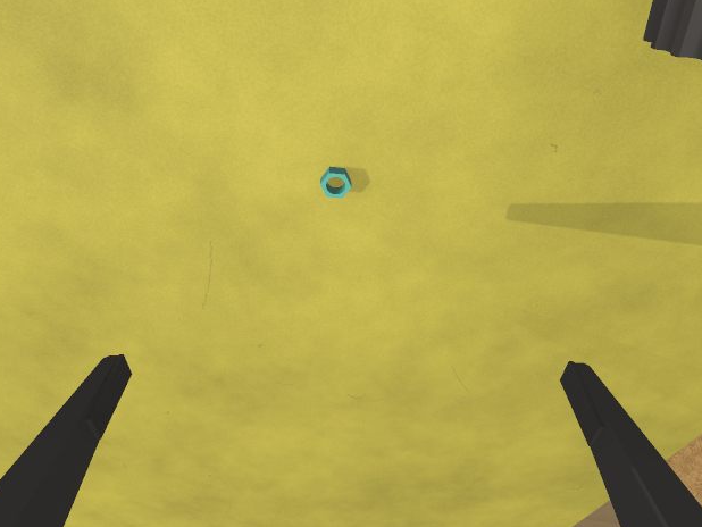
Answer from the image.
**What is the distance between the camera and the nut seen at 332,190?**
About 166 millimetres from the camera.

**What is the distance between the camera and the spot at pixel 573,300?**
About 205 millimetres from the camera.

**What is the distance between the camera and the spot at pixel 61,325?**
About 211 millimetres from the camera.

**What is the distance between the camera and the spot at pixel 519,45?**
About 139 millimetres from the camera.

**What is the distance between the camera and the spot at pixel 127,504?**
About 325 millimetres from the camera.

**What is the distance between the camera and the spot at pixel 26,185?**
About 166 millimetres from the camera.

